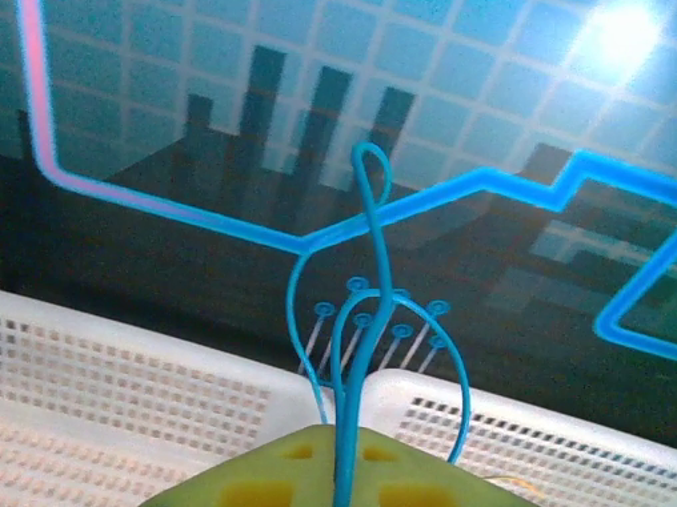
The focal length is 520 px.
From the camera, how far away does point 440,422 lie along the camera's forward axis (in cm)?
42.1

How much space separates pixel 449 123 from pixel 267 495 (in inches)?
12.17

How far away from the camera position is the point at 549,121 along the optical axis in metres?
0.34

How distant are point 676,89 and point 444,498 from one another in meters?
0.34

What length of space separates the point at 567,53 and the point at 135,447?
41.2cm

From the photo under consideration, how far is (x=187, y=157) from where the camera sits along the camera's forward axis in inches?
14.83

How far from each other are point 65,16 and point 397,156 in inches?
8.98

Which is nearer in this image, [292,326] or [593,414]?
[292,326]

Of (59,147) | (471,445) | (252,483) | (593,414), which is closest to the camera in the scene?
(252,483)

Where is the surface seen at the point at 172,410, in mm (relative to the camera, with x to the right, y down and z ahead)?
(-128, 121, 395)

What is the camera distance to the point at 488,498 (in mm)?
66

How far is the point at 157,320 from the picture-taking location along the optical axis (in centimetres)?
49.5

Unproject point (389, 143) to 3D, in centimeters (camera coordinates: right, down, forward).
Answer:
(3.5, -7.5, 35.6)

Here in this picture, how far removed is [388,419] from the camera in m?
0.41

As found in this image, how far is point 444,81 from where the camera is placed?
0.33m

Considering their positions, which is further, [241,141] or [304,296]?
[304,296]

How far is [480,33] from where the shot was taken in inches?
12.07

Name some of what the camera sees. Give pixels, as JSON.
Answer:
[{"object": "thin blue cable", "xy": [380, 256]}]
